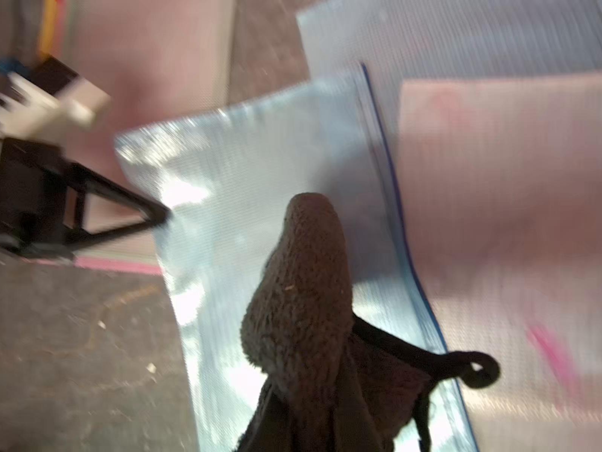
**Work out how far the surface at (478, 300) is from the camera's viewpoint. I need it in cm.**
18.8

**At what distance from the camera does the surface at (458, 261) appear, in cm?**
19.4

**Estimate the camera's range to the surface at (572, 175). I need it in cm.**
17.5

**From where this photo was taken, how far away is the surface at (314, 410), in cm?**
6.3

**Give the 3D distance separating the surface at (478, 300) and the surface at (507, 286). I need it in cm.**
2.3

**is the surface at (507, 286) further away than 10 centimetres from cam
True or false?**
True

